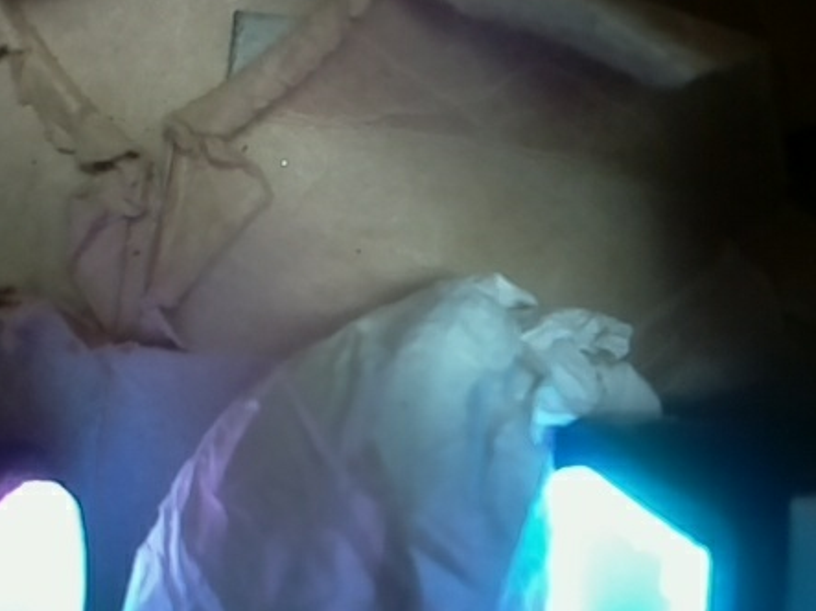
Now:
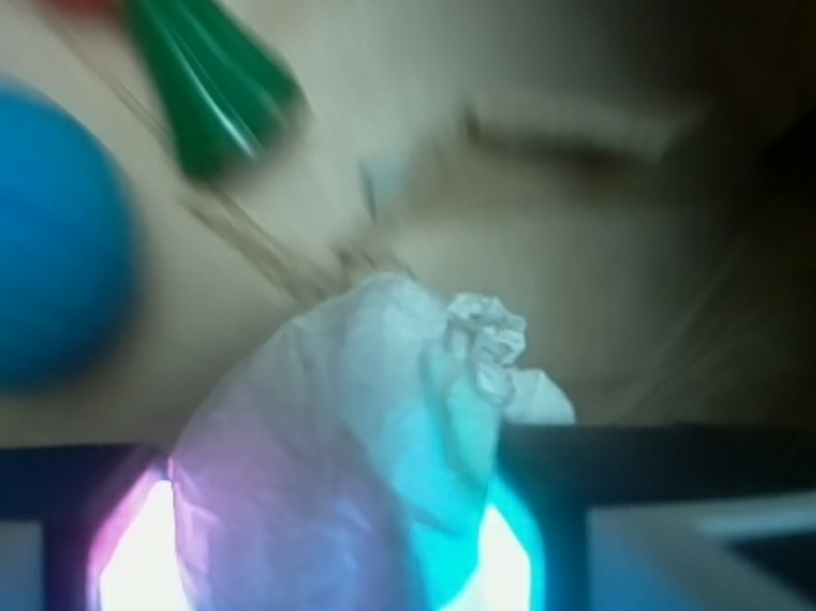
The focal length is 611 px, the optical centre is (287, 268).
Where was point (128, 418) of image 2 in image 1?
out of view
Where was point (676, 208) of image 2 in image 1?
[666, 179]
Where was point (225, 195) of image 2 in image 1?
[10, 1]
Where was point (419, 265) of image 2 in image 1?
[283, 174]
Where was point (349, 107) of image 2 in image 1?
out of view
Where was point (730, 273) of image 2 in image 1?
[712, 285]
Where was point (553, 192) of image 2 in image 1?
[502, 111]
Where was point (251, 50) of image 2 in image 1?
out of view
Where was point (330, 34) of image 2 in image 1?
out of view
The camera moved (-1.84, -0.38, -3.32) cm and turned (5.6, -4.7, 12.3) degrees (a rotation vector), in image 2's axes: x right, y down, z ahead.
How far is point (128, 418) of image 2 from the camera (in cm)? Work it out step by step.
Same point in image 1: out of view, so can't triangulate
Depth: about 10.0 cm
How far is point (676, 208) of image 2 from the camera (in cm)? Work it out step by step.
Same point in image 1: (666, 179)
Lens distortion: too large to triangulate
Depth: about 10.2 cm
